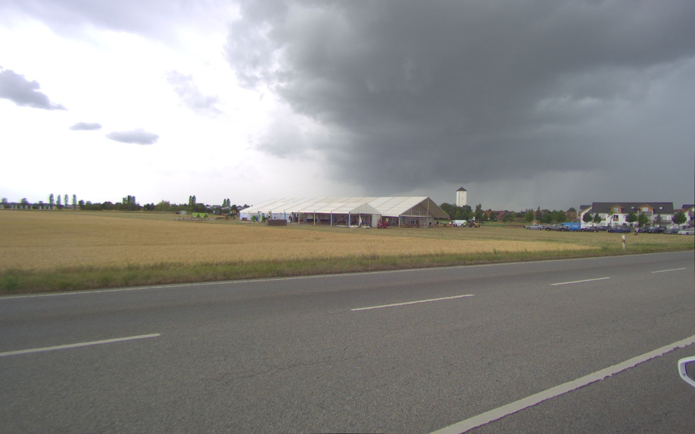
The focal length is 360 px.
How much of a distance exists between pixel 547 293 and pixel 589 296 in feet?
2.46

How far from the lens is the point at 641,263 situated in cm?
1349

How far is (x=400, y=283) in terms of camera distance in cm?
868

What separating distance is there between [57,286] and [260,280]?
4161 millimetres

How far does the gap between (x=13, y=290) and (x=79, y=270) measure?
1554 millimetres

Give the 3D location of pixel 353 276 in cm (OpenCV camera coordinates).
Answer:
(8, 146, 956)

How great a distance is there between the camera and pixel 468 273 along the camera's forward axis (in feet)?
33.7

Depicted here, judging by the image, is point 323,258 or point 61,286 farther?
point 323,258

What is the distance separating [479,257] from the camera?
14249mm

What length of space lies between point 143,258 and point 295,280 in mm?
6566

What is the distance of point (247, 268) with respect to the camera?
32.2 ft

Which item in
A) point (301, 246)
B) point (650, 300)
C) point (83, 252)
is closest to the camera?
point (650, 300)

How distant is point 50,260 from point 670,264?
70.0ft

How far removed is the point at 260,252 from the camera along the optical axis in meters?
14.1

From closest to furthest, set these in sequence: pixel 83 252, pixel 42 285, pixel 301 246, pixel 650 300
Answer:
pixel 650 300 < pixel 42 285 < pixel 83 252 < pixel 301 246

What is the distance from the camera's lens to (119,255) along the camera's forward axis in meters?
12.5

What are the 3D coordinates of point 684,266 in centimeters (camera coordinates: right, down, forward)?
(1192, 161, 1270)

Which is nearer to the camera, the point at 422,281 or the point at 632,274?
the point at 422,281

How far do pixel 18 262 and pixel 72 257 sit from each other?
128 cm

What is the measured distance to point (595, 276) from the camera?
32.7ft

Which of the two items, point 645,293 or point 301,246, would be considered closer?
point 645,293

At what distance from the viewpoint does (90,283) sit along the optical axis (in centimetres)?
784

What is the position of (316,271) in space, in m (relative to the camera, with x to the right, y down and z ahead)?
(-0.96, 1.45, 10.31)
